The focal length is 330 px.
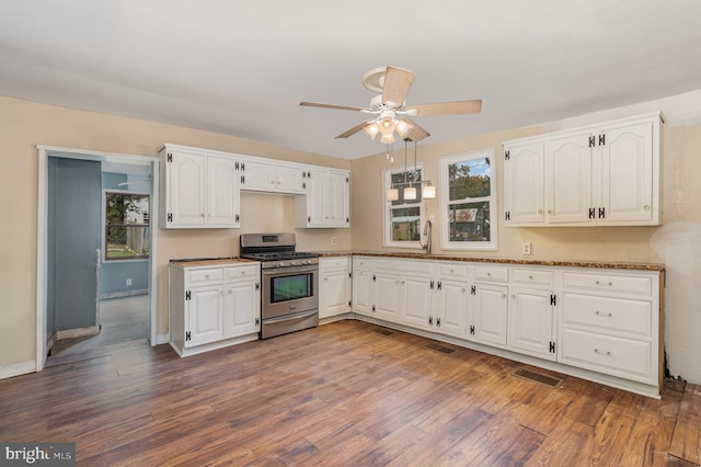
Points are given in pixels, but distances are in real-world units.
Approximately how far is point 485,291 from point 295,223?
2841 millimetres

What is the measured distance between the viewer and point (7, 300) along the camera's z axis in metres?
3.03

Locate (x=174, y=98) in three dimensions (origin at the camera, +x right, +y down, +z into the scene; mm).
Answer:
(-1635, -1258, 3070)

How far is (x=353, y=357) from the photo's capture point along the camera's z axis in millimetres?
3463

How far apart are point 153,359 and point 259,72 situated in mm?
2999

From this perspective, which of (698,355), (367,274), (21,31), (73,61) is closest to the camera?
(21,31)

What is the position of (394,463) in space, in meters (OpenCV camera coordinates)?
(0.25, 1.31, 1.88)

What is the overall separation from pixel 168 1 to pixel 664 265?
4228 mm

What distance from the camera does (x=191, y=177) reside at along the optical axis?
3.75m

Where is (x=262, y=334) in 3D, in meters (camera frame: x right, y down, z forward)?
(-1.07, 1.23, 4.01)

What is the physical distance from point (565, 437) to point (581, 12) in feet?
8.41

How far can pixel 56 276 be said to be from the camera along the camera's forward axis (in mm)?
4082

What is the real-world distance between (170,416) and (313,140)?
344cm

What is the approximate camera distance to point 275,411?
2426 millimetres

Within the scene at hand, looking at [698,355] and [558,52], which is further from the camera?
[698,355]

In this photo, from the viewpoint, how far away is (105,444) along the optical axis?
2.03 meters

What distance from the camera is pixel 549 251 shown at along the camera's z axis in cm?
359

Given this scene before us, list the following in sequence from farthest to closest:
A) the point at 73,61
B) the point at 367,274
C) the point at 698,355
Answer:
1. the point at 367,274
2. the point at 698,355
3. the point at 73,61

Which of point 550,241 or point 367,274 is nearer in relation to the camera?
point 550,241

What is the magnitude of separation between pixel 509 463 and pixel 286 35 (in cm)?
288

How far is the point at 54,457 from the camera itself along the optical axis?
6.31 feet

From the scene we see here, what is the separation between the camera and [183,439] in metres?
2.09
